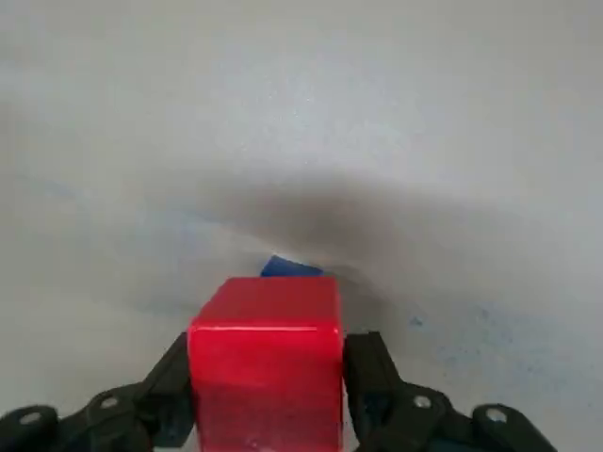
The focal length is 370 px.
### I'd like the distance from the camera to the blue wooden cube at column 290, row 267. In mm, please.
214 millimetres.

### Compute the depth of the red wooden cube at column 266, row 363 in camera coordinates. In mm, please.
113 millimetres.

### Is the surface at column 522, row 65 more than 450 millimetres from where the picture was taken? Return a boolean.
False

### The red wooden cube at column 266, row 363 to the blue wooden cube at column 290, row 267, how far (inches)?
4.1 inches.

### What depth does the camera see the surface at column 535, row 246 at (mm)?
207 millimetres.

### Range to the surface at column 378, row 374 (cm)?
10.9 centimetres.

